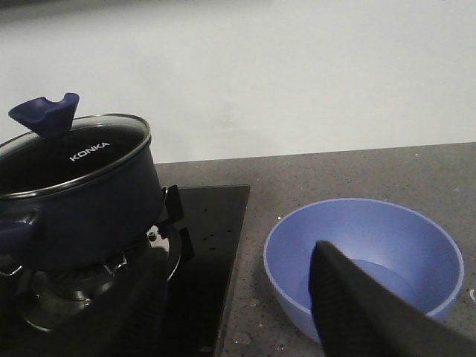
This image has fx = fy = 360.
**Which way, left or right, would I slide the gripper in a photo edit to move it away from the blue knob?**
right

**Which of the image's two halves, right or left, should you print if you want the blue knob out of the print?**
right

